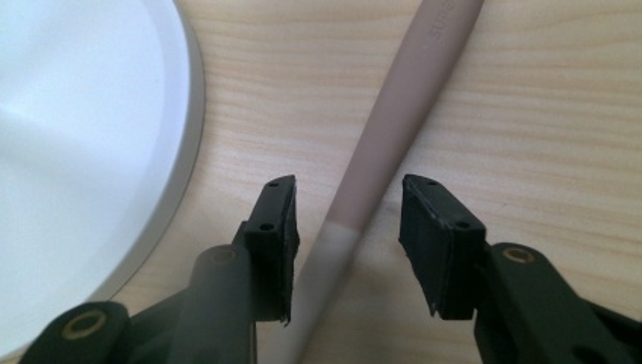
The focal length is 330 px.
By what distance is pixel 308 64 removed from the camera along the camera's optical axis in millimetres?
141

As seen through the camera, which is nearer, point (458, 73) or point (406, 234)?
point (406, 234)

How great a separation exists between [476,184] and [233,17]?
127mm

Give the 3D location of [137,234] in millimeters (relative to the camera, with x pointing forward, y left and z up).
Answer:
(122, 68, -19)

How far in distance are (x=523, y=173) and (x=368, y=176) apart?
6.3cm

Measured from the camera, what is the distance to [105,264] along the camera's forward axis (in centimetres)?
12.1

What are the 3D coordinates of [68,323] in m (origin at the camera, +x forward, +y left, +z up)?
(0.055, 0.043, -0.024)

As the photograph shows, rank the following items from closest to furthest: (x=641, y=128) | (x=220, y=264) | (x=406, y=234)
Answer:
(x=220, y=264)
(x=406, y=234)
(x=641, y=128)

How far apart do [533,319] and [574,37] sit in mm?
130

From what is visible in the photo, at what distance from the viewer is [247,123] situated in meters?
0.14

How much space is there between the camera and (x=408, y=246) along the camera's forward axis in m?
0.10

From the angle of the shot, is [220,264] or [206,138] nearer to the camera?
[220,264]

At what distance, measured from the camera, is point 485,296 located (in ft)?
0.23

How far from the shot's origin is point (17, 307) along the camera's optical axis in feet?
0.40

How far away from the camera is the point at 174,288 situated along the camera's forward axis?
0.13m

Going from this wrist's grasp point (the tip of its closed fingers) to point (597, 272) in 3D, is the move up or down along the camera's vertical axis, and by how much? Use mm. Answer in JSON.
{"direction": "down", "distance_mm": 23}

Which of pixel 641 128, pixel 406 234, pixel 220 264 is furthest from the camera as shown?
pixel 641 128

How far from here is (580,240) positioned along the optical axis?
116 millimetres

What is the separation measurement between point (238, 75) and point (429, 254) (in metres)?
0.11

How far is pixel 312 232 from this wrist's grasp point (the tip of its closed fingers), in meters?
0.02

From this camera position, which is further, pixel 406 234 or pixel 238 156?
pixel 238 156

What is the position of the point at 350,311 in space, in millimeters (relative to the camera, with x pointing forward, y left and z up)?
(120, -11, -47)

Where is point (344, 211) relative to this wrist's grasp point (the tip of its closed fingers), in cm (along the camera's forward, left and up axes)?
(0.1, 0.1, -0.2)

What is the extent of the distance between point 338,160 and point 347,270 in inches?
1.69

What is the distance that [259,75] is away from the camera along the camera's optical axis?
14.3 cm

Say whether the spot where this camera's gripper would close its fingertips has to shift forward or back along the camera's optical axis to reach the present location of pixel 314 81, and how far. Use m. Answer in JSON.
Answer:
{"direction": "forward", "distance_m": 0.027}

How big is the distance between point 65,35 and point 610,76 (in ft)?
0.75
